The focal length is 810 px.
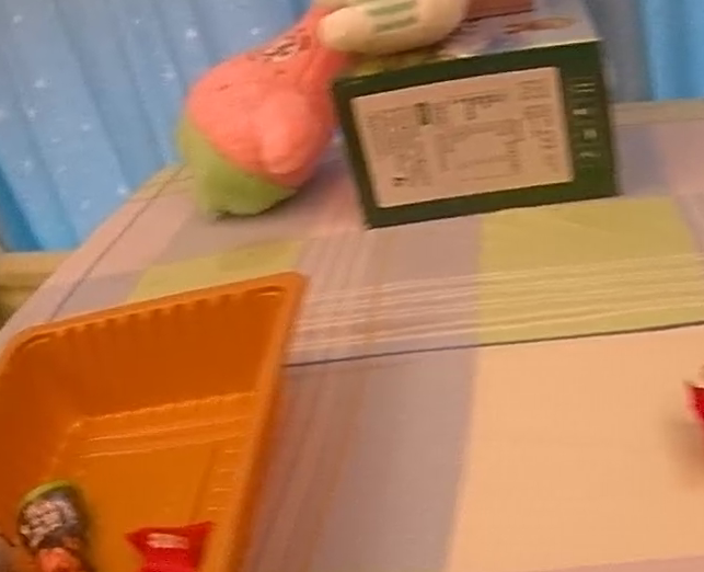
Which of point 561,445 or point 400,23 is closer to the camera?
point 561,445

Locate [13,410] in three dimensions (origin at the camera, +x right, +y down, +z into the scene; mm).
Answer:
(-218, 70, 491)

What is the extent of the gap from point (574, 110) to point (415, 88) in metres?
0.12

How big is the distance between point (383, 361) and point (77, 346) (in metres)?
0.20

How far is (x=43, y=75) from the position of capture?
51.88 inches

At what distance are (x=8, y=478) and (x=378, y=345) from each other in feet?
0.81

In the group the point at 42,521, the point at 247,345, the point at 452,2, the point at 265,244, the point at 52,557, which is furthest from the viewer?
the point at 265,244

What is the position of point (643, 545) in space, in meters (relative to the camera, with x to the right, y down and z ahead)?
(0.127, 0.111, 0.329)

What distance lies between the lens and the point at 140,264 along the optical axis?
73.3 cm

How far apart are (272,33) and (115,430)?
66.2 cm

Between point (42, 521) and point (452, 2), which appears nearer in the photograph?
point (42, 521)

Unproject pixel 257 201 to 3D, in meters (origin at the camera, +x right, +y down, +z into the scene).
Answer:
(-0.084, -0.077, 0.731)

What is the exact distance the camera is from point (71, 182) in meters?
1.44

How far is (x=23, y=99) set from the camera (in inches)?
53.58

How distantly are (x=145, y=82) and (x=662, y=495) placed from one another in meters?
1.06

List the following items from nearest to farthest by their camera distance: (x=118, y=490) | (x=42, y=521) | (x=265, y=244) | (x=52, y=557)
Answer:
(x=52, y=557), (x=42, y=521), (x=118, y=490), (x=265, y=244)

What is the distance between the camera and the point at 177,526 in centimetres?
42.0

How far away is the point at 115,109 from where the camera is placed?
1.29 meters

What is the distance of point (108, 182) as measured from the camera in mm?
1406

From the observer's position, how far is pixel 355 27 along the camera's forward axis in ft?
1.98

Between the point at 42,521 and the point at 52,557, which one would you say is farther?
the point at 42,521

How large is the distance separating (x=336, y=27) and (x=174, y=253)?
0.25 metres

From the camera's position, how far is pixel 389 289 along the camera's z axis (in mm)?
572
